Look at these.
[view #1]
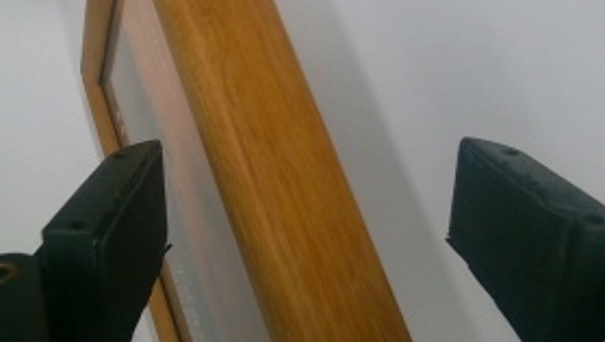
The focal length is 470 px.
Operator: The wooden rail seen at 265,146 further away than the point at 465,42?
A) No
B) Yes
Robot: A) No
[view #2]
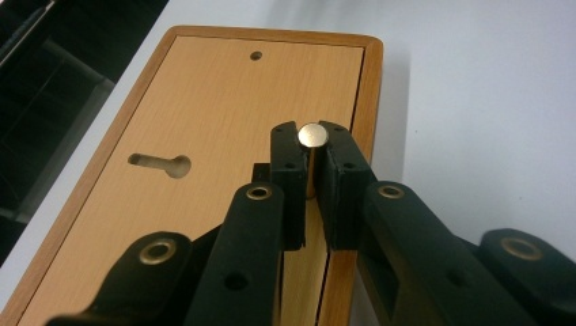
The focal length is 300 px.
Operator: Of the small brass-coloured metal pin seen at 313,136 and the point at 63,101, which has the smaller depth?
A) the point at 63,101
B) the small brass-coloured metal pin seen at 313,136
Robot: B) the small brass-coloured metal pin seen at 313,136
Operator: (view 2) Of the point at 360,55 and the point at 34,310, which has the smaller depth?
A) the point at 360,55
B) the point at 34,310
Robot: B) the point at 34,310
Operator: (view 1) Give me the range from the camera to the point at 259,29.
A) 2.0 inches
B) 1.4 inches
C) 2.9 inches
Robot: C) 2.9 inches
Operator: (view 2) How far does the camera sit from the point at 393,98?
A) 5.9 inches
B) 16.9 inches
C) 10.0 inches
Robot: A) 5.9 inches
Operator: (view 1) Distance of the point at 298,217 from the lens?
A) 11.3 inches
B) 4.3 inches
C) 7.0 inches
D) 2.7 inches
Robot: D) 2.7 inches
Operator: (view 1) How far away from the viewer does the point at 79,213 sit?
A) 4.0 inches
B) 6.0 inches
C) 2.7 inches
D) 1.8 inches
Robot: C) 2.7 inches
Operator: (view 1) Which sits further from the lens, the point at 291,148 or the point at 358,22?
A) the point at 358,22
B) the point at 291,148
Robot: A) the point at 358,22
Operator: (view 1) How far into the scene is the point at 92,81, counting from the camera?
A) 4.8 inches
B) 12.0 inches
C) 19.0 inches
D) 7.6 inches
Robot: D) 7.6 inches
